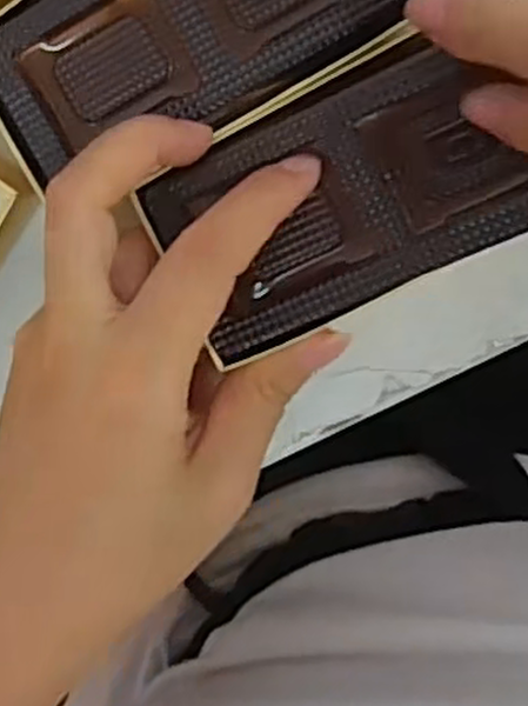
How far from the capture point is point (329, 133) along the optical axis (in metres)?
0.218

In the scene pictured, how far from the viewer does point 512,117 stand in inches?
7.72

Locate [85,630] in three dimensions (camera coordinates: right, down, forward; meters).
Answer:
(-0.046, 0.067, 0.237)

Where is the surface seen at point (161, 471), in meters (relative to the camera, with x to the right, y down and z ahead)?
(-0.025, 0.027, 0.220)

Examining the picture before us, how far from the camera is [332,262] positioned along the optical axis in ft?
0.751

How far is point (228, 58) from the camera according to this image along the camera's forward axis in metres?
0.229

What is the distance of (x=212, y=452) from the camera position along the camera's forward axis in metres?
0.235

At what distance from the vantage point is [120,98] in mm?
231

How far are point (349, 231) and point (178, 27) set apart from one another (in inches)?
2.82

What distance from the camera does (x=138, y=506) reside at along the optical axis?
0.223 meters

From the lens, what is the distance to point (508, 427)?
385 mm

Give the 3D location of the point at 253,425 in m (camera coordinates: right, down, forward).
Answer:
(-0.003, 0.017, 0.242)

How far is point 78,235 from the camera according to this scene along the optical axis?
205 millimetres
